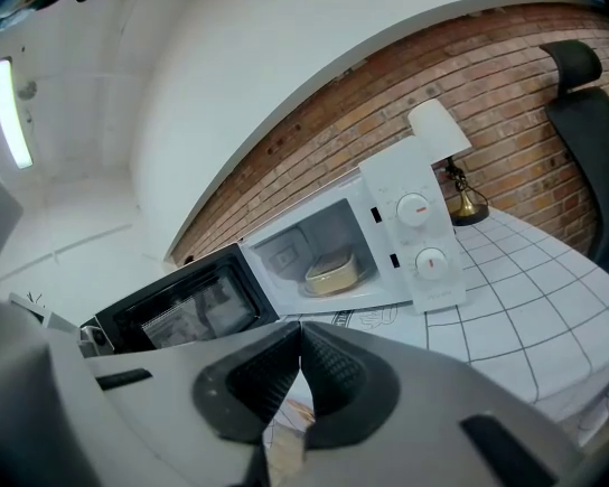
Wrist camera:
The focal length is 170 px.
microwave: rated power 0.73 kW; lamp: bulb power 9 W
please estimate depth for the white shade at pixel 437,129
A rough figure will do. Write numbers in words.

Three hundred forty-three millimetres.

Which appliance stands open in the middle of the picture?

It is a white microwave with its door open.

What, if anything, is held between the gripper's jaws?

The gripper doesn't appear to be holding anything.

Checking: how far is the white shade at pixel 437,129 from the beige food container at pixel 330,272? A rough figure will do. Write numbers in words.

Four hundred eighty-five millimetres.

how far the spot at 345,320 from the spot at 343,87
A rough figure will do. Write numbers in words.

Eight hundred eight millimetres.

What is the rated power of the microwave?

0.73 kW

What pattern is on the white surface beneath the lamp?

It has a grid of thin dark lines.

